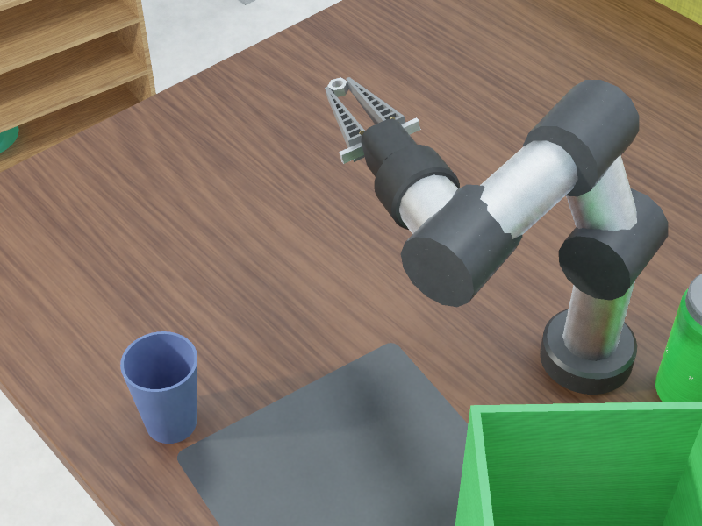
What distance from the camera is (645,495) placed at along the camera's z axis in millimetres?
1017

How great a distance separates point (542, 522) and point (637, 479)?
10.2 cm

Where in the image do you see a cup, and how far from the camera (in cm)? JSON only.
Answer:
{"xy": [160, 371], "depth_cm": 116.0}

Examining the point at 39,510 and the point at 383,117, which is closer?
the point at 383,117

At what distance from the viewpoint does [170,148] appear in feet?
4.843

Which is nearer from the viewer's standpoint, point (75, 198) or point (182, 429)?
point (182, 429)

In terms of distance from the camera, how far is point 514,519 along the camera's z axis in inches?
41.06

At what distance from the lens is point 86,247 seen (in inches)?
53.28

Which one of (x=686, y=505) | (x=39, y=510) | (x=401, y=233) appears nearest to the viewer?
(x=686, y=505)

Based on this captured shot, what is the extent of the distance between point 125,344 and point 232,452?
0.191 meters

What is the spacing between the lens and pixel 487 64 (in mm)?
1599

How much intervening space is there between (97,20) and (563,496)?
5.507 feet

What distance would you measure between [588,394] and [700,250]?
0.892ft

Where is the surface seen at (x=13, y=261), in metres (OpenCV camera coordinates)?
(-0.399, -0.002, 1.338)

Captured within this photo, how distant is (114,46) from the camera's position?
2.517 metres

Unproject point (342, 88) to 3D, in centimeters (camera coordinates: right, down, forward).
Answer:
(-0.9, -18.6, 120.1)

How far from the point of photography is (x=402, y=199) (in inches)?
41.12

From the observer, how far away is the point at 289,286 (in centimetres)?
131.0
